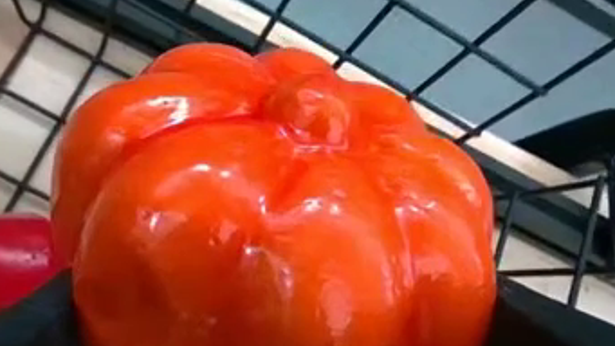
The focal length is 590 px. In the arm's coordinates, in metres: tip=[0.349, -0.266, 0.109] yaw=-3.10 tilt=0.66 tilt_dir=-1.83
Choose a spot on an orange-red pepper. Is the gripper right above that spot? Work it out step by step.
Orange-red pepper: at (275, 215)
Where the gripper would land: (291, 299)
Error right in the image ≈ -0.012 m
Error up in the image ≈ 0.007 m
Image right, in the arm's axes = (cos(yaw), sin(yaw)) = (cos(-3.10), sin(-3.10)) = (-0.999, -0.042)
Image up, in the arm's axes = (-sin(yaw), cos(yaw)) = (0.042, -0.999)
Move = error right × image right + error up × image up = -0.012 × (-0.999, -0.042) + 0.007 × (0.042, -0.999) = (0.012, -0.006) m
New position = tip + move = (0.349, -0.266) + (0.012, -0.006) = (0.361, -0.272) m
Distance to move = √(0.012² + (-0.006)²) = 0.013 m
Lined up (within 0.02 m)? 0.013 < 0.02, so yes
